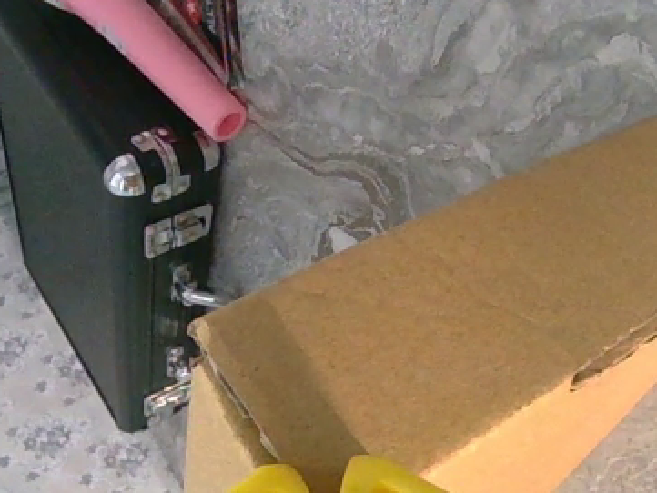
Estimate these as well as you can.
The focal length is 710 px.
the paper box at 501,290 camera range (m): 0.12
the case at 84,201 camera range (m): 0.39
pixel 646,82 camera range (m): 0.18
pixel 459,97 camera range (m): 0.23
